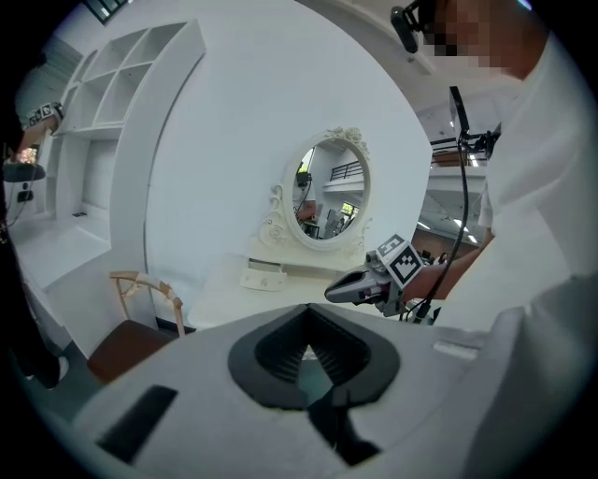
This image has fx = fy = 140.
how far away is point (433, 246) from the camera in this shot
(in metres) That's 4.471 m.
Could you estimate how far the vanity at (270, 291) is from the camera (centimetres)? Maybe 56.8 cm.
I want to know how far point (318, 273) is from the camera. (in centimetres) I'd say 84.7 cm.
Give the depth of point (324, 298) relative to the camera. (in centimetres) About 62.9 cm from the camera.
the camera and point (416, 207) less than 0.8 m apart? nope
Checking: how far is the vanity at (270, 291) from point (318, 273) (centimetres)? Around 36.3 cm.
